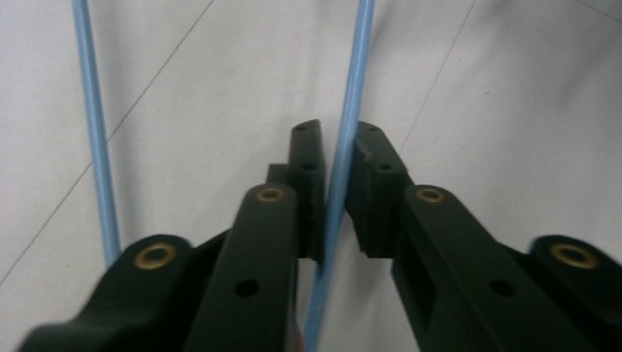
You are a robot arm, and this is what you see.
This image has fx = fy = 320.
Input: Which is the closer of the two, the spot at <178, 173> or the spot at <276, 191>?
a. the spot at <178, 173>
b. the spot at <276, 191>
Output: b
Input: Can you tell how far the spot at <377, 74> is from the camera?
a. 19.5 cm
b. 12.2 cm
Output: b
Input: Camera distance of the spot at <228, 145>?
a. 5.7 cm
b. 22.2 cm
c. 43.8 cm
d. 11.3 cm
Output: d
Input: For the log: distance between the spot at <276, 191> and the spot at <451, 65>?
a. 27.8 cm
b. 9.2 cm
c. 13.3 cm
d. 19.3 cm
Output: b
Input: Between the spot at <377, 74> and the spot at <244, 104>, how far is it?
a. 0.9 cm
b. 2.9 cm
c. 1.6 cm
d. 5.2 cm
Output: d
